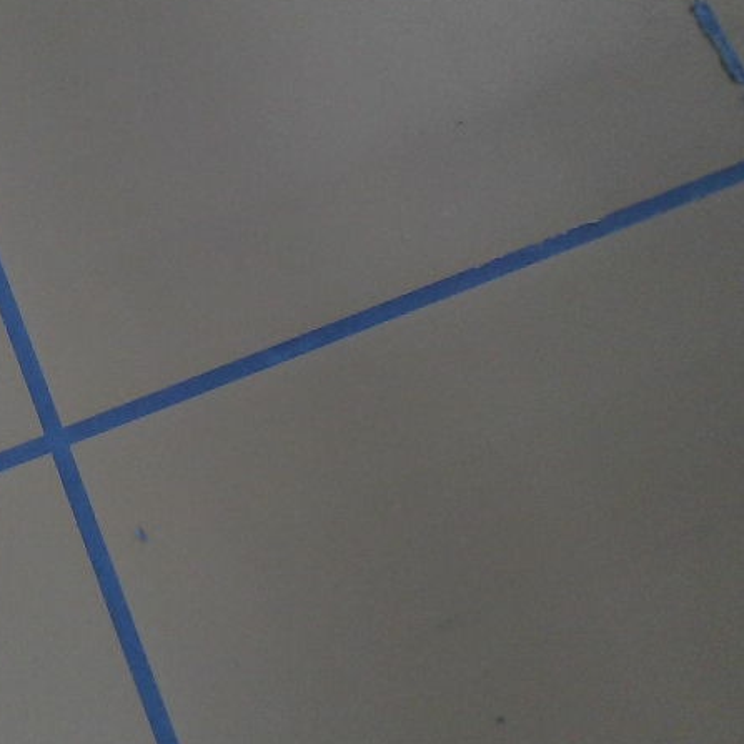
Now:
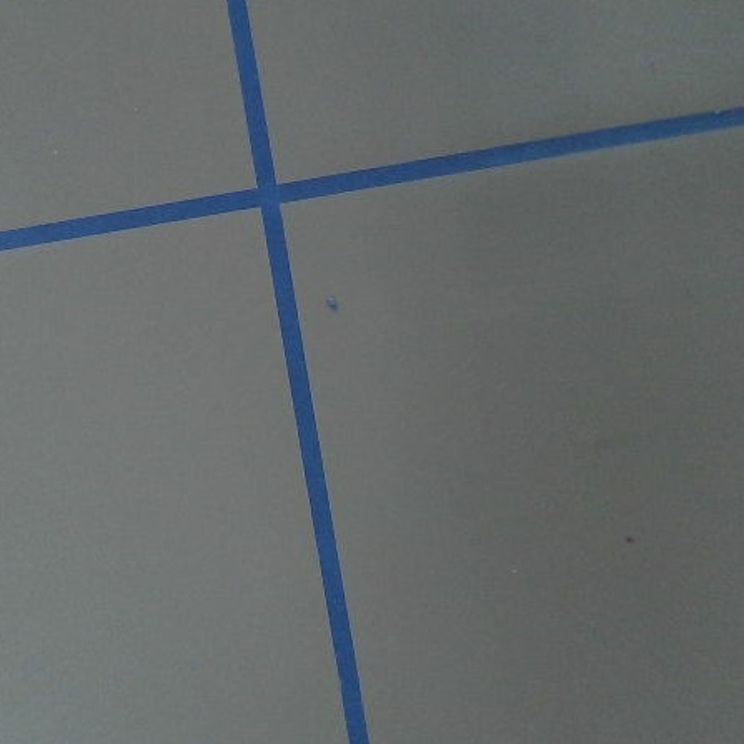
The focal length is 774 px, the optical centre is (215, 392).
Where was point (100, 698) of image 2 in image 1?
out of view
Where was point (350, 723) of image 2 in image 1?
out of view
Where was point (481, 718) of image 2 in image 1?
out of view
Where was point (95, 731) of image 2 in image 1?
out of view
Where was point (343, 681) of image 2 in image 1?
out of view
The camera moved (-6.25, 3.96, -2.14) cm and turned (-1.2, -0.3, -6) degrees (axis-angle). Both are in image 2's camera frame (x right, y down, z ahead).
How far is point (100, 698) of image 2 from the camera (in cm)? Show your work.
In image 1: out of view, so can't triangulate
Depth ≈ 40.0 cm
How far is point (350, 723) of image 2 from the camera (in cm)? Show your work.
In image 1: out of view, so can't triangulate
Depth ≈ 39.5 cm
